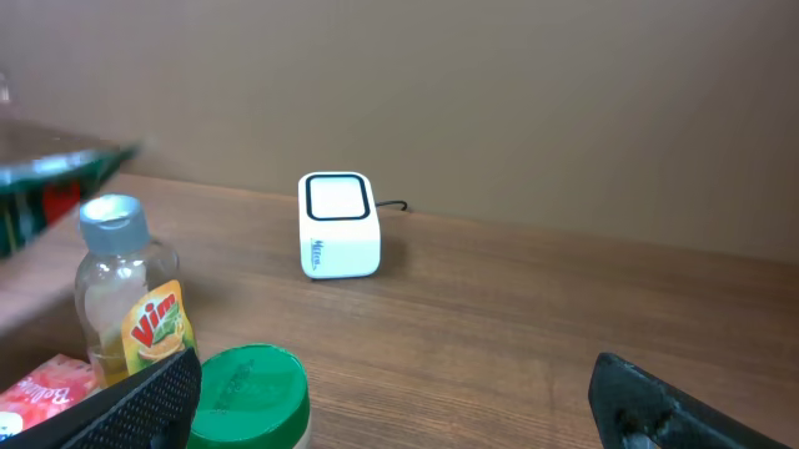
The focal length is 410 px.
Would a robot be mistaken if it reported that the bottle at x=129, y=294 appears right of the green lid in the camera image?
Yes.
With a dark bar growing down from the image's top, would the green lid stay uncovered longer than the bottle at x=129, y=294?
Yes.
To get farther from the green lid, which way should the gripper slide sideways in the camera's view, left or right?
Right.
